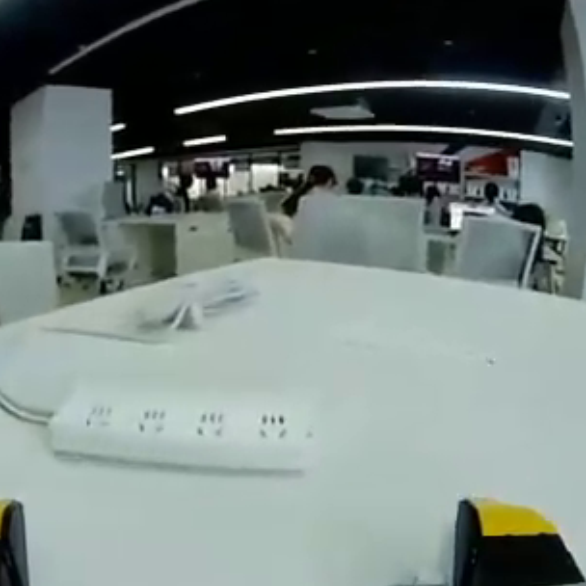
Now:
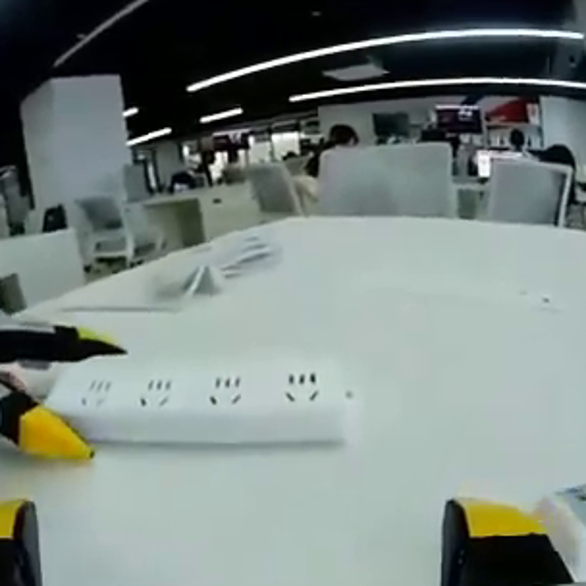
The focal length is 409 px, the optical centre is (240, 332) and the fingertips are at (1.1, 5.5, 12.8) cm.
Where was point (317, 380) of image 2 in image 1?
[285, 421]
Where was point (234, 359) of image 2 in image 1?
[213, 395]
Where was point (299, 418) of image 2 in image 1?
[268, 452]
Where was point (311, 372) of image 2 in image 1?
[280, 414]
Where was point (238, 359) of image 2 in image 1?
[217, 396]
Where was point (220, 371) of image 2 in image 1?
[205, 406]
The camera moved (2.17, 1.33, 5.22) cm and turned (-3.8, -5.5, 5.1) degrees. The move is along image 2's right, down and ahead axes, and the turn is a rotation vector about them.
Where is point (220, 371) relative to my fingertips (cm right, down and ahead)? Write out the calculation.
Match in image 1: (205, 406)
Lens distortion: small
With the camera's turn undone = (205, 406) rotated by (3.8, 5.5, -5.1) degrees = (250, 379)
Disparity in x = 250 - 220 = 30 px
Pixels from centre = 250 - 240 = 10 px
Depth = (focal length × move right - pixels from centre × move ahead) / disparity = (409 × 2.17 - 10 × 5.22) / 30 = (887.53 - 52.2) / 30 = 835.33 / 30 = 27.8 cm
Right of the camera = (x - centre x) × depth / focal length = (220 - 240) × 27.8 / 409 = -1.4 cm
Down from the camera = (y - centre y) × depth / focal length = (371 - 332) × 27.8 / 409 = 2.7 cm
From the fingertips = (right, down, depth) - fingertips = (-1.4, 2.7, 27.8) - (1.1, 5.5, 12.8) = (-2.5, -2.8, 15.0) cm
Between the fingers? no
